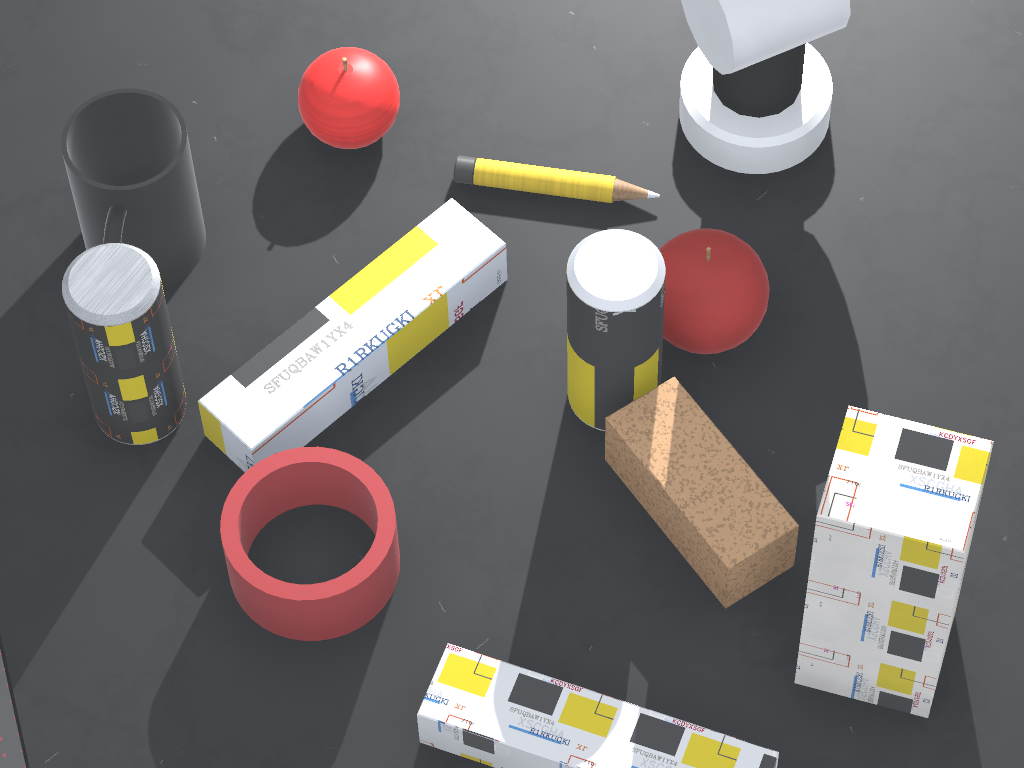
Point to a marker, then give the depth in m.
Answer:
[546, 180], 1.811 m

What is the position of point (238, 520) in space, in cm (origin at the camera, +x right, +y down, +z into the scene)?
(-14.8, 7.4, 165.7)

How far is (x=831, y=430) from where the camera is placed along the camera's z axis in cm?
173.4

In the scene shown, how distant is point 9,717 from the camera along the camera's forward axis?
266.5 centimetres

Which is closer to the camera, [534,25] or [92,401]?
[92,401]

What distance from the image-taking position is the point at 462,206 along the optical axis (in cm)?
182.1

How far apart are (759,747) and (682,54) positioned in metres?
0.484

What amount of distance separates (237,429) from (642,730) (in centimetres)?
28.7

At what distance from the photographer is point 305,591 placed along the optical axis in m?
1.633

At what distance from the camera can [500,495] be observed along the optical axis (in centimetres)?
171.7

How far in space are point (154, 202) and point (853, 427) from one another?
442 millimetres

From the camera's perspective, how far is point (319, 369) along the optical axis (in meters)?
1.717

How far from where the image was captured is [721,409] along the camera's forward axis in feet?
5.719

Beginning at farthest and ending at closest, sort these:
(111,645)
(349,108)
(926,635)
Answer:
1. (349,108)
2. (111,645)
3. (926,635)

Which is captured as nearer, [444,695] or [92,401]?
[444,695]

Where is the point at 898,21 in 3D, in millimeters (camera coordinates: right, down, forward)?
(239, -224, 1887)

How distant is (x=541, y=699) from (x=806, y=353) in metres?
0.284

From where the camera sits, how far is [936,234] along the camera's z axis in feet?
5.916
